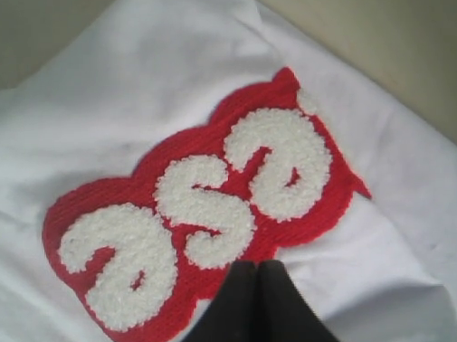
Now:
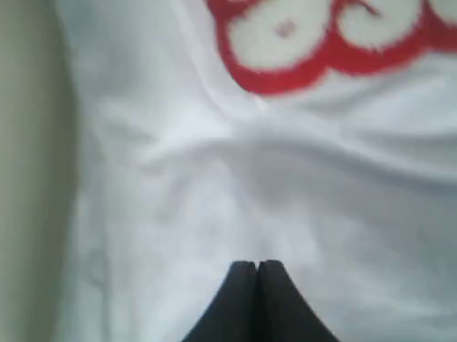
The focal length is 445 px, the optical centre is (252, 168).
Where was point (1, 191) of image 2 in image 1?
out of view
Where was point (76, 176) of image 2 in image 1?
out of view
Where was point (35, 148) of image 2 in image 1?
out of view
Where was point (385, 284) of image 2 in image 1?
hidden
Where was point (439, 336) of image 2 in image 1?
out of view
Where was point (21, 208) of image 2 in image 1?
out of view
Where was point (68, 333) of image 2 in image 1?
out of view
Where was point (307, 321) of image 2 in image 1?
on the gripper
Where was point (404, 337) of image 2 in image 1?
out of view
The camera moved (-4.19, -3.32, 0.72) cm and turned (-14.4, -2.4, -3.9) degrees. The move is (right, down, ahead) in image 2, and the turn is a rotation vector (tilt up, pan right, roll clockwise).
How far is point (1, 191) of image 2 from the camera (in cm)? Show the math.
Same point in image 1: out of view, so can't triangulate
Estimated depth ≈ 19.7 cm
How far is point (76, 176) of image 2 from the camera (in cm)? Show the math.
Same point in image 1: out of view, so can't triangulate
Estimated depth ≈ 19.6 cm
